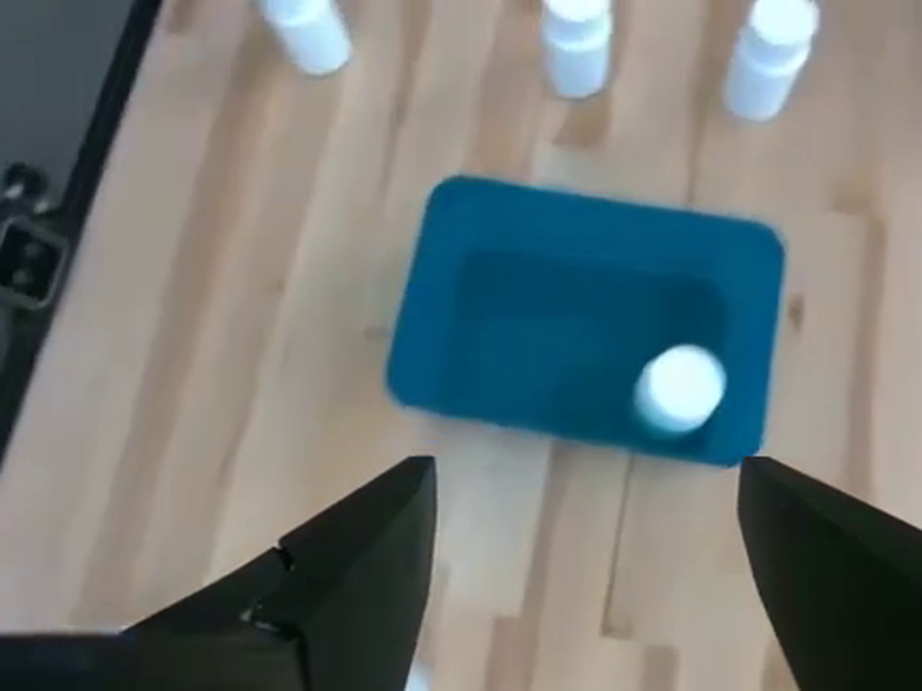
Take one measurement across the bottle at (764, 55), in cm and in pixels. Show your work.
Physical size ≈ 3.8 cm
Endpoints: (736, 46), (800, 67)
Apparent size = √((800 - 736)² + (67 - 46)²) = 67 px
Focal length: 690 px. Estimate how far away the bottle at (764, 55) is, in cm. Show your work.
Depth = focal length × physical size / apparent size = 690 × 3.8 / 67 = 39.1 cm
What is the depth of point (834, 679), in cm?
8.1
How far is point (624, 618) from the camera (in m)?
0.373
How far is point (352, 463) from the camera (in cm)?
39.7
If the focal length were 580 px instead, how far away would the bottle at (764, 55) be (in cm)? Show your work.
Depth = focal length × physical size / apparent size = 580 × 3.8 / 67 = 32.9 cm
